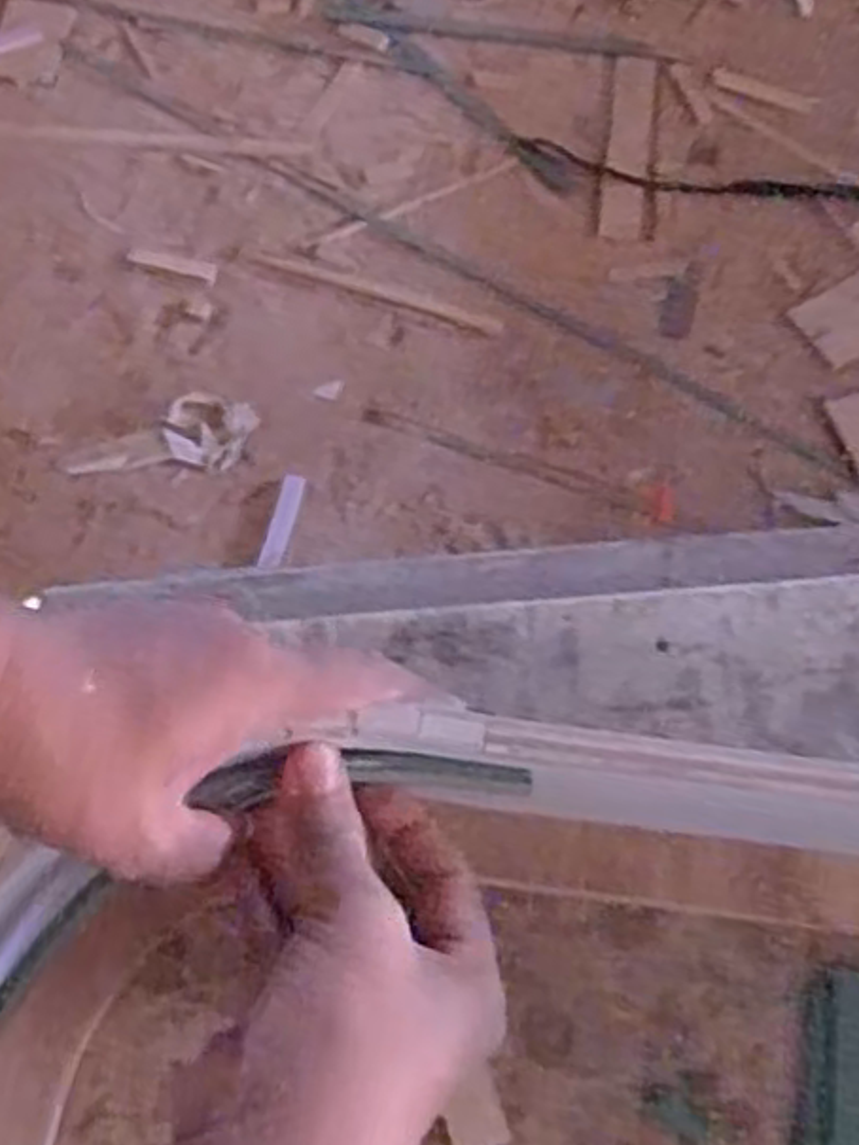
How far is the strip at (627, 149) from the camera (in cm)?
166.0
